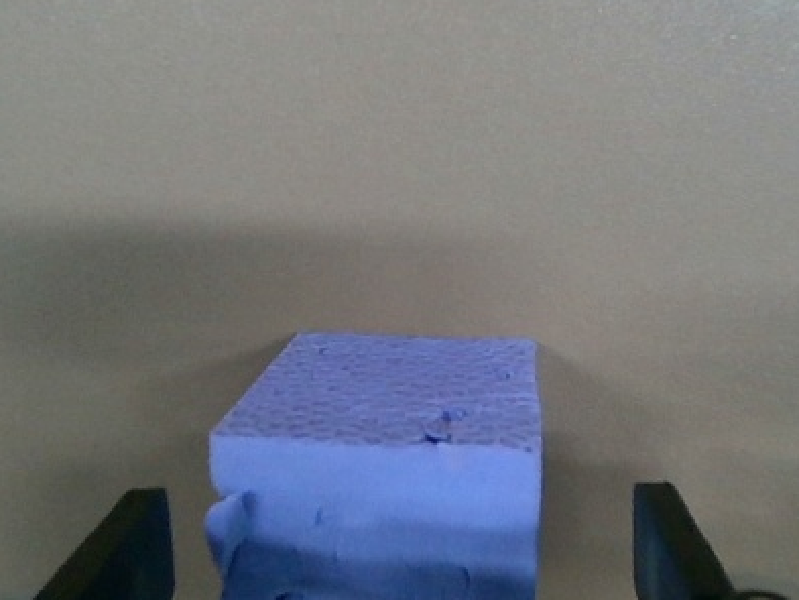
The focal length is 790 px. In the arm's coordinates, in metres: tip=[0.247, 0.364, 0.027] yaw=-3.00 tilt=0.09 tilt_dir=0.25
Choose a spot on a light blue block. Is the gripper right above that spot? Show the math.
Light blue block: at (377, 464)
Where the gripper would land: (404, 499)
Offset right in the image ≈ 0.001 m
Offset up in the image ≈ 0.024 m
Image right, in the arm's axes = (cos(yaw), sin(yaw)) = (cos(-3.00), sin(-3.00)) = (-0.990, -0.141)
Image up, in the arm's axes = (-sin(yaw), cos(yaw)) = (0.141, -0.990)
Move = offset right × image right + offset up × image up = 0.001 × (-0.990, -0.141) + 0.024 × (0.141, -0.990) = (0.002, -0.024) m
Target = tip + move = (0.247, 0.364) + (0.002, -0.024) = (0.249, 0.340) m
Distance to move = √(0.002² + (-0.024)²) = 0.024 m
Lined up (within 0.02 m)? 0.024 ≥ 0.02, so no
